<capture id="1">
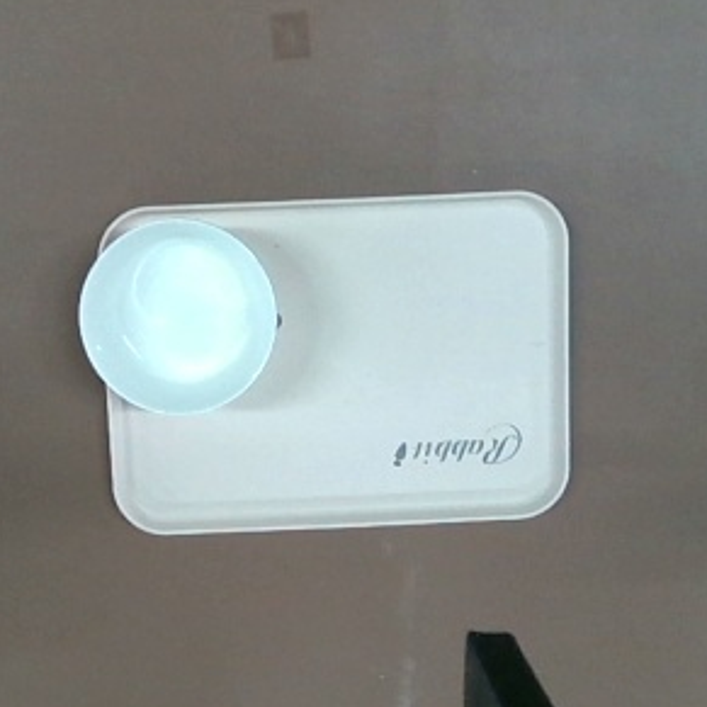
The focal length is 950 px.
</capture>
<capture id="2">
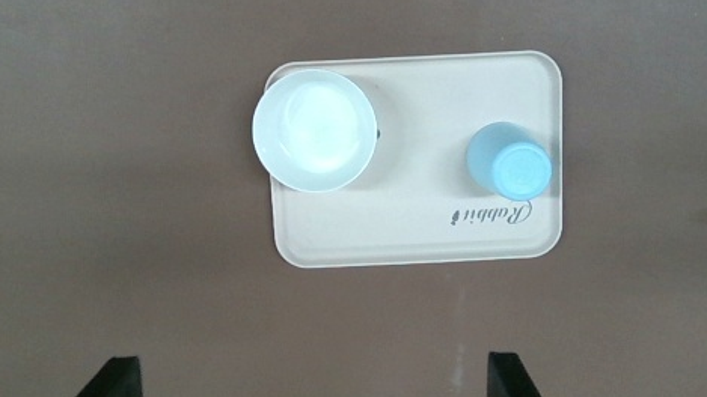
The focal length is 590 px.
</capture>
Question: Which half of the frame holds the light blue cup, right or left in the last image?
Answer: right

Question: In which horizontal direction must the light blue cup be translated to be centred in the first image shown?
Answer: right

